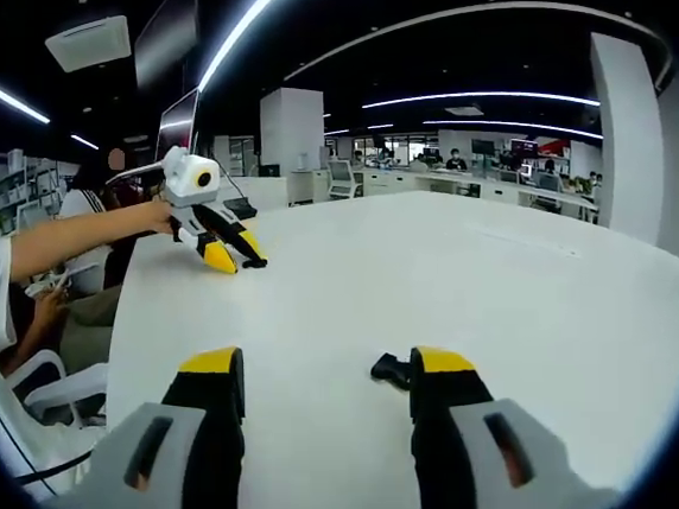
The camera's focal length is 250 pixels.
Let me know the depth of the spot at [370, 138]. Measure in centimetres.

around 517 centimetres

Let me know the depth of the spot at [287, 373]. Measure in centimetres.

around 15 centimetres

Let me know the depth of the spot at [313, 433]. Measure in centimetres.

around 11 centimetres

Let me know the depth of the spot at [469, 127]. Measure in centimetres.

around 433 centimetres

Let me know the depth of the spot at [266, 97]. Measure in centimetres.

around 440 centimetres

Let me know the depth of the spot at [265, 44]. Measure in centimetres.

around 269 centimetres

Is distance camera to the spot at [224, 260] smaller than 40 centimetres? Answer yes or no.

yes

